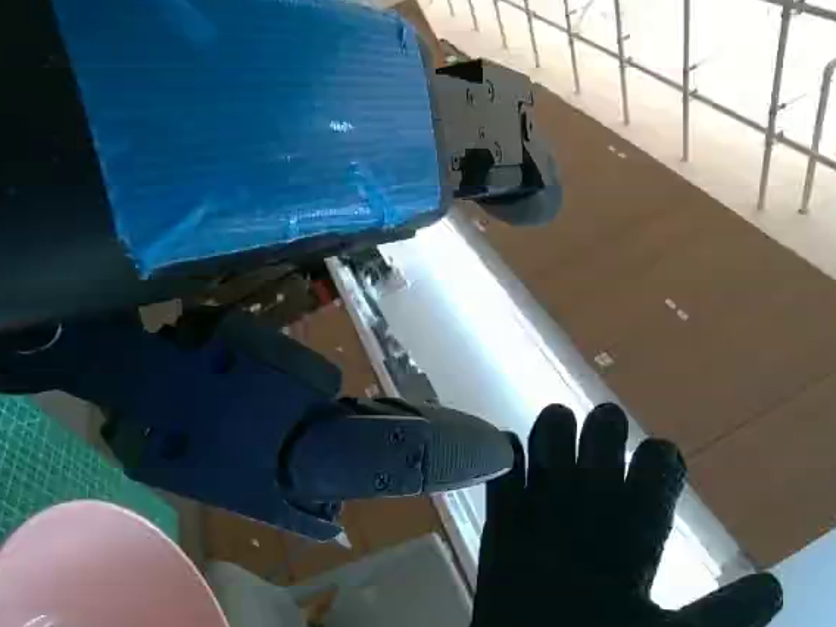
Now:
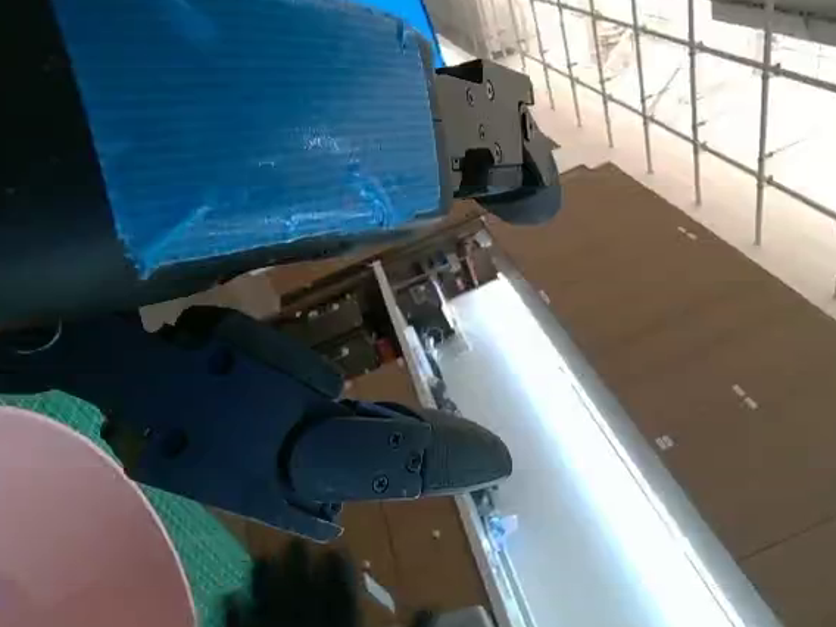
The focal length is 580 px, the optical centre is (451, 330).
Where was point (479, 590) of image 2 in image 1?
[433, 518]
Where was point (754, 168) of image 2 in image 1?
[679, 82]
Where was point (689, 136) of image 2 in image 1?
[615, 51]
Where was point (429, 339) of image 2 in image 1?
[366, 278]
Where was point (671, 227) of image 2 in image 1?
[603, 148]
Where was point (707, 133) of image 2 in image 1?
[631, 47]
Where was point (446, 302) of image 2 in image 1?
hidden
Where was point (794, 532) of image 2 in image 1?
[724, 432]
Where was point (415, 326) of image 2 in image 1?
[351, 266]
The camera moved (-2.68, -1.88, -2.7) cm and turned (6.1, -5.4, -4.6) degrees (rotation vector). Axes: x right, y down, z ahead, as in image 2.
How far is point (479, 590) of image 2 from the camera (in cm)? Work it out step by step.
In image 1: (433, 518)
Lens distortion: small
Without the rotation = (433, 518) rotated by (-6.1, 5.4, 4.6) degrees = (470, 589)
Disparity in x = 470 − 479 = -9 px, too small to triangulate
Depth by eye ≈ 167.2 cm
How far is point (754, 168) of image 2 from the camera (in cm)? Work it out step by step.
In image 1: (679, 82)
Lens distortion: small
Without the rotation = (679, 82) rotated by (-6.1, 5.4, 4.6) degrees = (752, 164)
Disparity in y = 164 − 168 = -4 px, too small to triangulate
Depth by eye ≈ 296.4 cm
